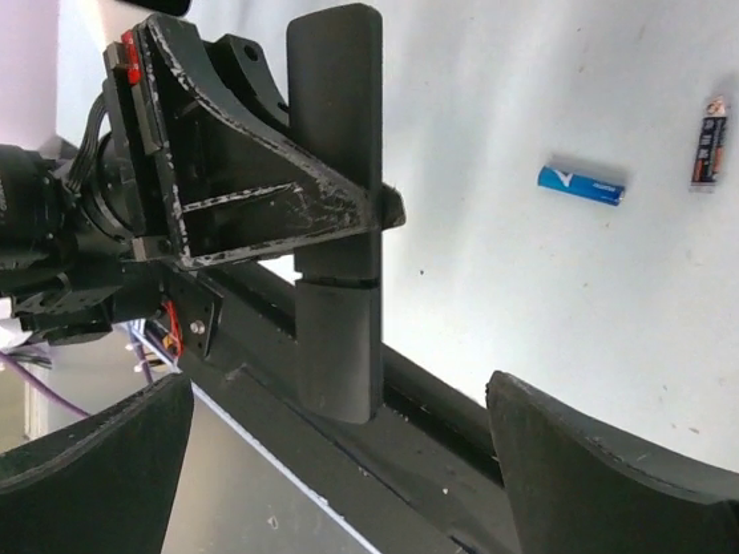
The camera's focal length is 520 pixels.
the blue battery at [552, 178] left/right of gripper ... right
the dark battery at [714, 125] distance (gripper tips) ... 21 cm
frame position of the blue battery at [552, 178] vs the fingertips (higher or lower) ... higher
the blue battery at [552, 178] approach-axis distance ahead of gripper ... 15 cm
